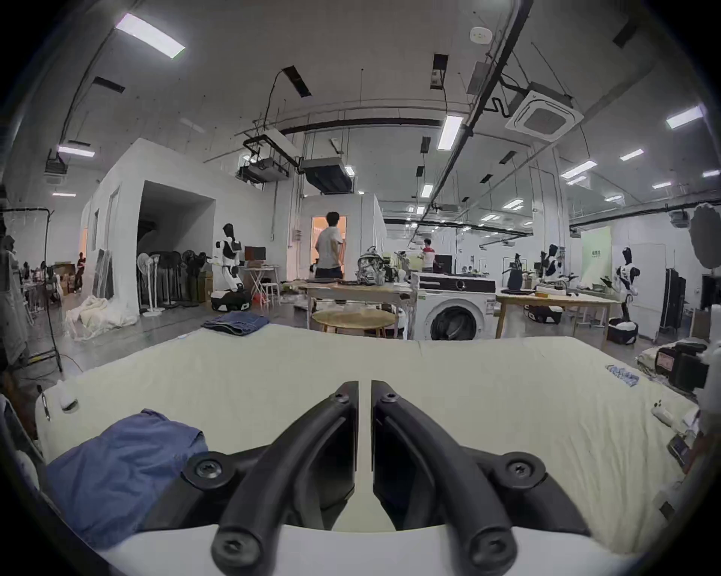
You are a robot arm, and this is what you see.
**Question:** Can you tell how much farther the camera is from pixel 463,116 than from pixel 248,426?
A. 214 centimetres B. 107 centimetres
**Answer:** A

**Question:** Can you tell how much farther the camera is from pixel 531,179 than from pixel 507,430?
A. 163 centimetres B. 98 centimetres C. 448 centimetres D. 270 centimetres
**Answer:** C

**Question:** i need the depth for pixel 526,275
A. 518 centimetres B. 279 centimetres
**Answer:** A

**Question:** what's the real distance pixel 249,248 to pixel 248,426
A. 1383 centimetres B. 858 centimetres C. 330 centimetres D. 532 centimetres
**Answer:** D

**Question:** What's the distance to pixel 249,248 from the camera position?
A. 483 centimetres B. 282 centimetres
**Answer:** A

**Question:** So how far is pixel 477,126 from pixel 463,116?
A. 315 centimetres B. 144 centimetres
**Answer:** A

